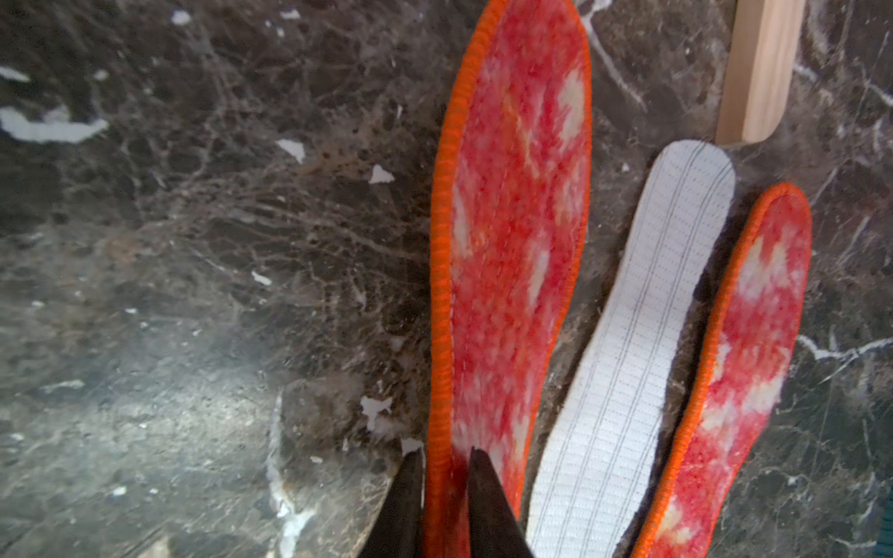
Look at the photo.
1. what correction lines the end effector up with the red insole at (518, 217)? horizontal and vertical
Measure in millimetres. No need to be exact. Count right and up as positive.
27, 58
